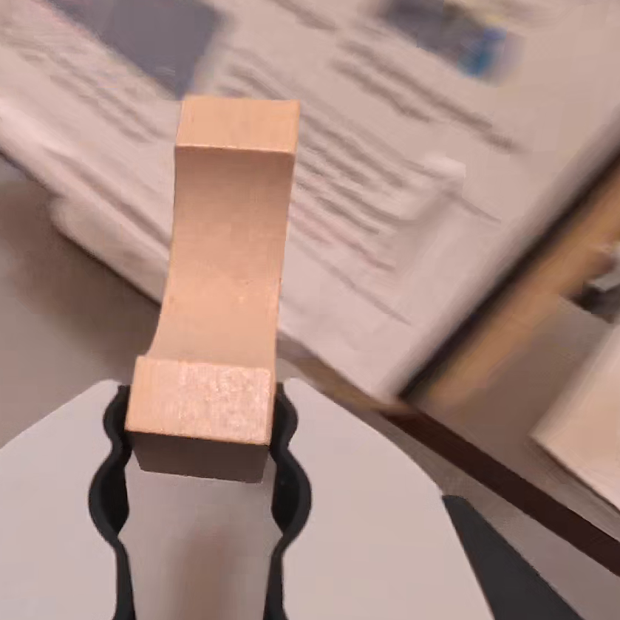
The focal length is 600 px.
<question>How far does the pale wooden arch-shaped block near (x=223, y=282) lie from the point of view of this shot? Answer in cm.</question>
<answer>roughly 15.1 centimeters</answer>
<question>Not the pixel distance, the real one: how far is pixel (x=226, y=185) from the pale wooden arch-shaped block near (x=223, y=282)? Answer in cm.</question>
<answer>roughly 2.4 centimeters</answer>
<question>How far is pixel (x=343, y=468) from pixel (x=124, y=312)? Answer in cm.</question>
<answer>roughly 30.7 centimeters</answer>
